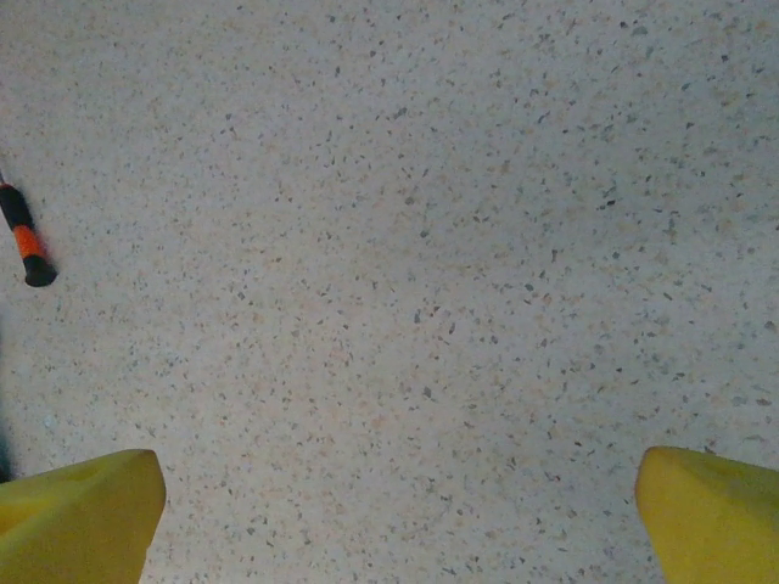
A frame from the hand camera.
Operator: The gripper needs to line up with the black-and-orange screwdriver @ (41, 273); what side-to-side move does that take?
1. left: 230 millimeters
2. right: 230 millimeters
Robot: 1. left: 230 millimeters
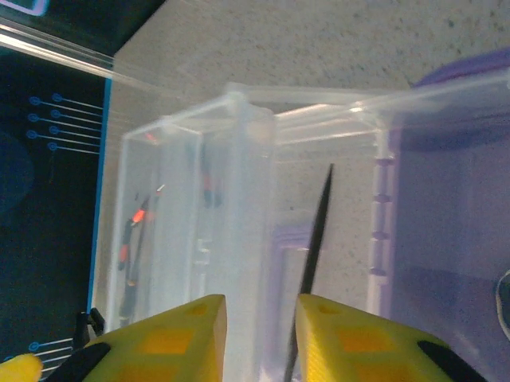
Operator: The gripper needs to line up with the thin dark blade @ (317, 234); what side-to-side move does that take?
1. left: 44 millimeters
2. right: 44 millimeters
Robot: 2. right: 44 millimeters
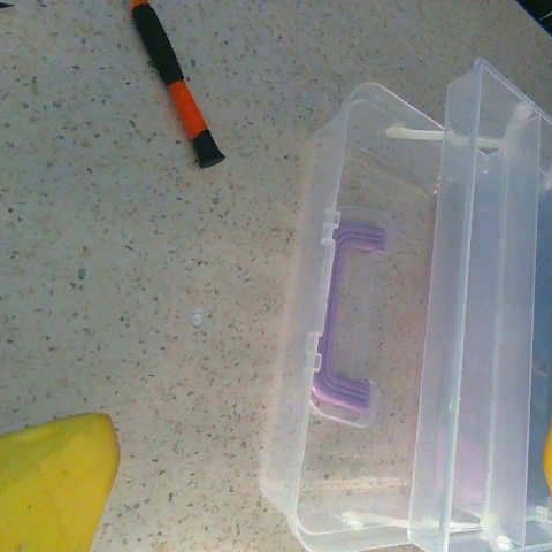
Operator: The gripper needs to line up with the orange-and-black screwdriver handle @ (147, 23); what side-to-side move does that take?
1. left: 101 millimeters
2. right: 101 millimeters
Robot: 1. left: 101 millimeters
